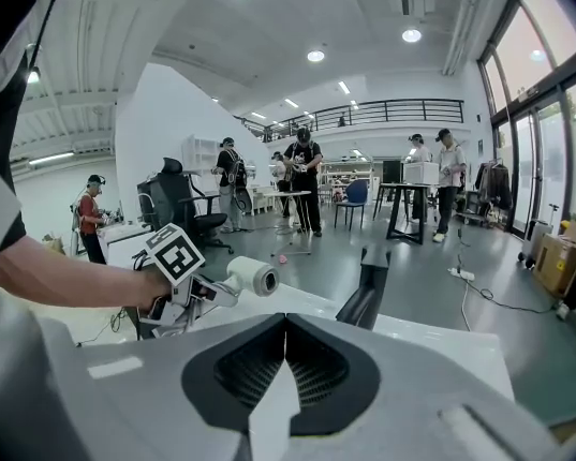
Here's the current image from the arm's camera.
Operator: How far is the surface at x=367, y=117 from me, looking through this camera (cm)?
Robot: 454.7
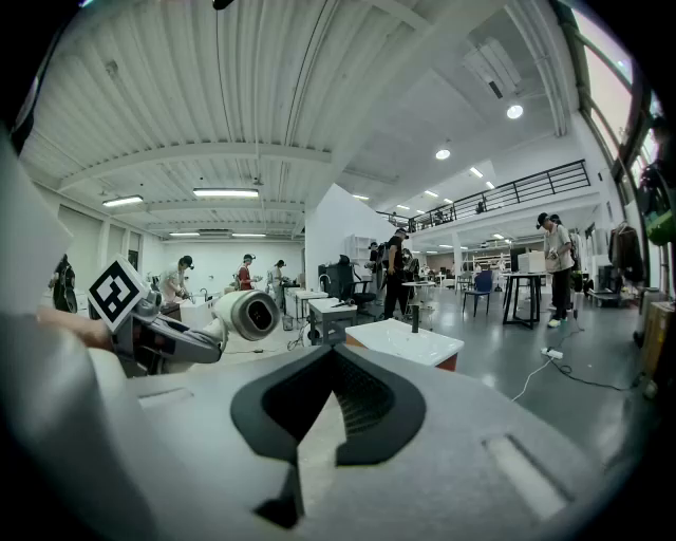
Operator: How far is the surface at x=232, y=167 from me, looking through this camera (cm)?
Robot: 203.6
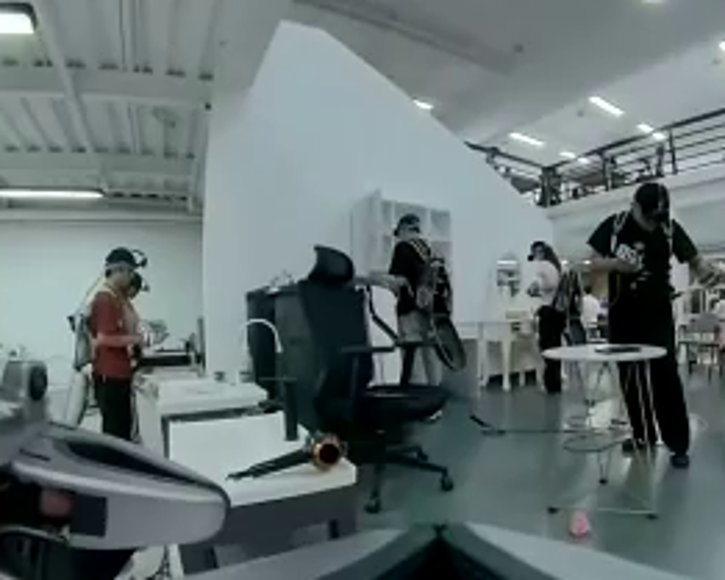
Operator: How far is the surface at x=231, y=270 from me, looking through this camera (cm)?
Robot: 262.5
